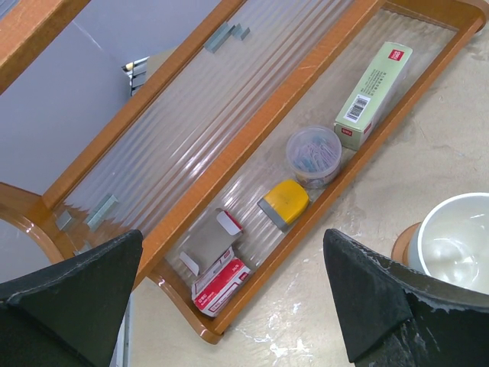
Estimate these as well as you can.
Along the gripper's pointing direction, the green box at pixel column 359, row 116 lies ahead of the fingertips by 187 mm.
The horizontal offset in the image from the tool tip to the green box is 129 mm to the right.
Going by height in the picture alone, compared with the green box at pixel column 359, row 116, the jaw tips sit lower.
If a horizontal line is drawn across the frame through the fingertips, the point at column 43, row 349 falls below it.
